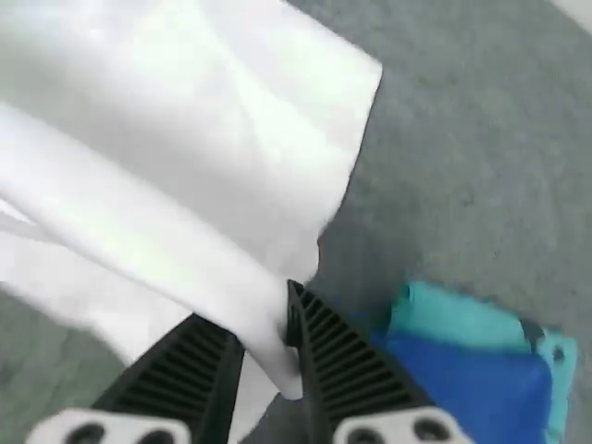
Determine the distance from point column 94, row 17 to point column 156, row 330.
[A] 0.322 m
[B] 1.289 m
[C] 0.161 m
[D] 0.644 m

C

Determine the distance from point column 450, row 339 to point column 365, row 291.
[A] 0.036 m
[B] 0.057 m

B

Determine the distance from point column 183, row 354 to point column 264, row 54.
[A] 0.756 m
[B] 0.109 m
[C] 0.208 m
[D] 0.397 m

C

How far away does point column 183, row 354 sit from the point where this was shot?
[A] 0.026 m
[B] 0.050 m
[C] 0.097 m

C

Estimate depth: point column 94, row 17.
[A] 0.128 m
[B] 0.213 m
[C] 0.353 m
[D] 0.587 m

B

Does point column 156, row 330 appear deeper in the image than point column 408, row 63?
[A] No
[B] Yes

A

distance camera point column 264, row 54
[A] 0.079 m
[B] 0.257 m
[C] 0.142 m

B

